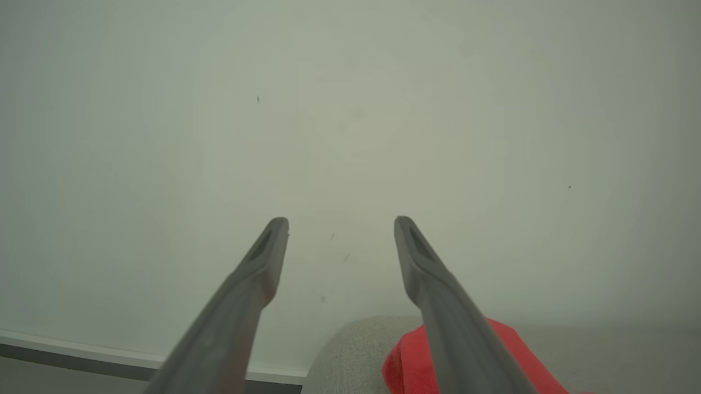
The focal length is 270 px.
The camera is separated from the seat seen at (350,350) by 0.29 m.
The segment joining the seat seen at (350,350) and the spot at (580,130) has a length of 0.49 m.
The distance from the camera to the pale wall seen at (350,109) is 0.40 m.
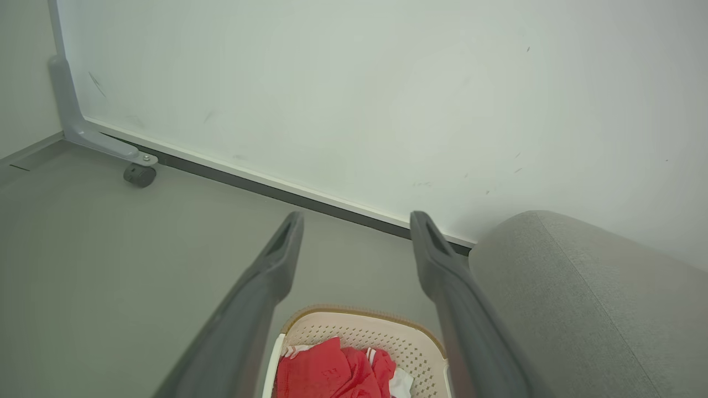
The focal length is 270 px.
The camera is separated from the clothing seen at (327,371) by 0.43 m.
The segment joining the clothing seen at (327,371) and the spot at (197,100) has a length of 0.62 m.
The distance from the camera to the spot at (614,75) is 0.55 m.
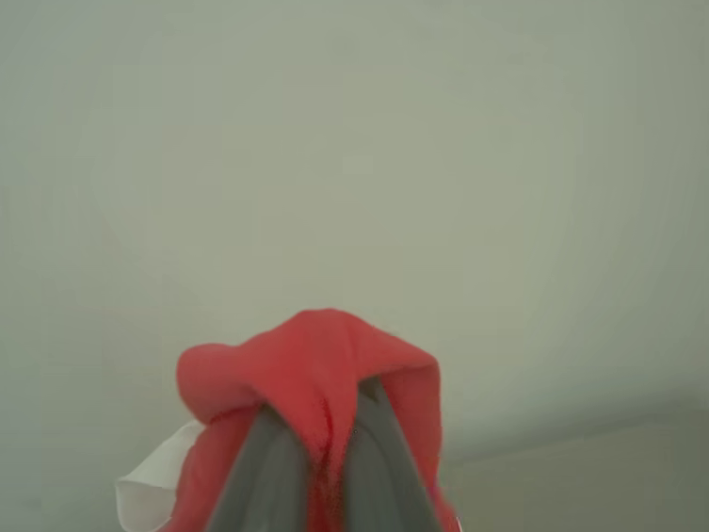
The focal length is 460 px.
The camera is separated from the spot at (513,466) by 0.43 m.
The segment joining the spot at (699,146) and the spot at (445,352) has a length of 0.33 m.
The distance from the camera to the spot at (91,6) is 0.29 m.
